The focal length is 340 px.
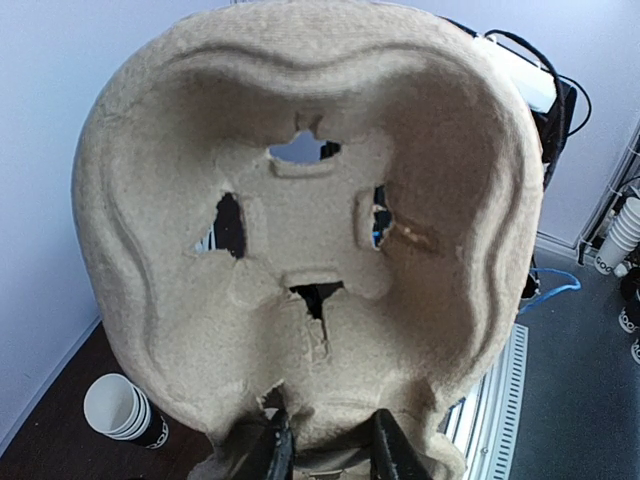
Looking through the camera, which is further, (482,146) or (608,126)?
(608,126)

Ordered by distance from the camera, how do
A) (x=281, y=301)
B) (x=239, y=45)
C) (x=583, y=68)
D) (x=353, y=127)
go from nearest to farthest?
(x=239, y=45), (x=353, y=127), (x=281, y=301), (x=583, y=68)

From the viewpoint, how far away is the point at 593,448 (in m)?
0.407

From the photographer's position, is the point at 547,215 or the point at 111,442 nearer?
the point at 111,442

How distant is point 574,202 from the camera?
2.337 feet

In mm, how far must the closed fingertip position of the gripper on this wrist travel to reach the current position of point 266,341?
33

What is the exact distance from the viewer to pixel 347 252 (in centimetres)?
10.5

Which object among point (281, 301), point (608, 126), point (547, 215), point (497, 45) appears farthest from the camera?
point (547, 215)

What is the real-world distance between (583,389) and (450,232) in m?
0.688

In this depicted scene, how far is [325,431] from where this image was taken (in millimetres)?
85

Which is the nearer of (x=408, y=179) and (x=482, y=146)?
(x=482, y=146)

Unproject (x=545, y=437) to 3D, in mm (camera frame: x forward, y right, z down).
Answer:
(440, 378, 327)

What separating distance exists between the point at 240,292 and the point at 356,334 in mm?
38

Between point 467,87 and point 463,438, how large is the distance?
0.560m

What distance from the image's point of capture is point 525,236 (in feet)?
0.228

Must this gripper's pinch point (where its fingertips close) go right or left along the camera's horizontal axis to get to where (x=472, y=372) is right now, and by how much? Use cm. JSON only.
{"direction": "right", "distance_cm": 3.8}

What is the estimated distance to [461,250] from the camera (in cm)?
7.6

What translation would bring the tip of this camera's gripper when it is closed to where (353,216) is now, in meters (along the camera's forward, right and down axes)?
(0.007, 0.006, -0.063)

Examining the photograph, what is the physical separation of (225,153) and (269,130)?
0.017m

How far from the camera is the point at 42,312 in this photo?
48.6 cm

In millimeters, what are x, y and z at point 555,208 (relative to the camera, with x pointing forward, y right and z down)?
(748, 599, -109)

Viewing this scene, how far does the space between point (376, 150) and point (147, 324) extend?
74 mm

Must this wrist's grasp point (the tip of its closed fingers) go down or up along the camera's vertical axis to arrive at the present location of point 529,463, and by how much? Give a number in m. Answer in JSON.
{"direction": "down", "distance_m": 0.301}

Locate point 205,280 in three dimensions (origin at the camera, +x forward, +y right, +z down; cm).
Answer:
(8.9, -3.4, 0.8)

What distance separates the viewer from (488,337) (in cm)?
8.0

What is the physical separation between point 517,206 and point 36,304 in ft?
2.403

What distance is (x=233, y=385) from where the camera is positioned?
8.7 cm
